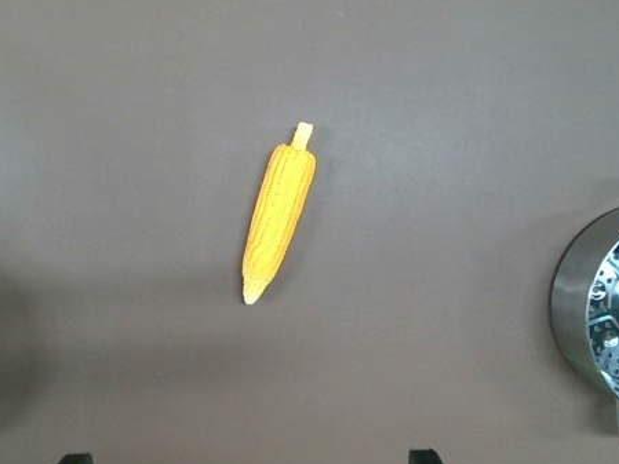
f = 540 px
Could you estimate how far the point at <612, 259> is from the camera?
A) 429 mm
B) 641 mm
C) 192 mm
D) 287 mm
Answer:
B)
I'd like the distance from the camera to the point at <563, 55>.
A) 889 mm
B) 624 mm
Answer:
B)
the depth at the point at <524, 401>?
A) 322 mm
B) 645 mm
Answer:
B)
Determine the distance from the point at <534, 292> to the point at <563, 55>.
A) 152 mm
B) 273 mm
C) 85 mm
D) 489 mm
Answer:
B)
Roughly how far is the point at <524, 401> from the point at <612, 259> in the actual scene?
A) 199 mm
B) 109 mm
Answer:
A)
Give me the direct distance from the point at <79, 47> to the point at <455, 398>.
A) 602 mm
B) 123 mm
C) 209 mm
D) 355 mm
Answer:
A)
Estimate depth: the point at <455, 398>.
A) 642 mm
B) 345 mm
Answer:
A)
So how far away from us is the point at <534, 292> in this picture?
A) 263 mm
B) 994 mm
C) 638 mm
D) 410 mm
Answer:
C)
